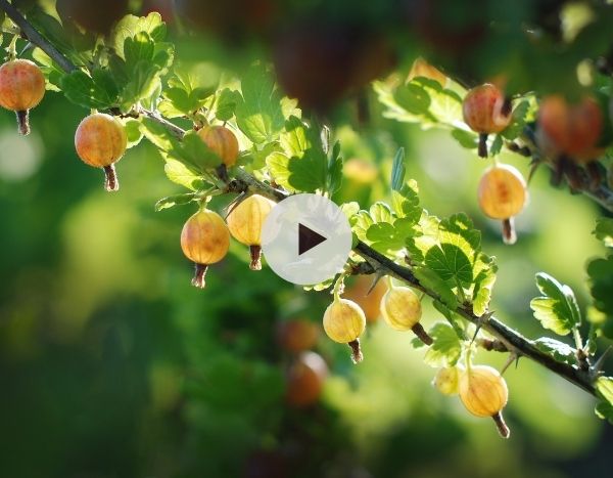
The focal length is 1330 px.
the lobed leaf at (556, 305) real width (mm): 14
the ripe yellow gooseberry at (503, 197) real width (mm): 15
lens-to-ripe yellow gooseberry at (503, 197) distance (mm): 405
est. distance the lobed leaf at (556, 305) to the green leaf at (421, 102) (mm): 75
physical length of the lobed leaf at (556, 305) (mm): 20
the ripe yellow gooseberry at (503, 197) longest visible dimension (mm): 24
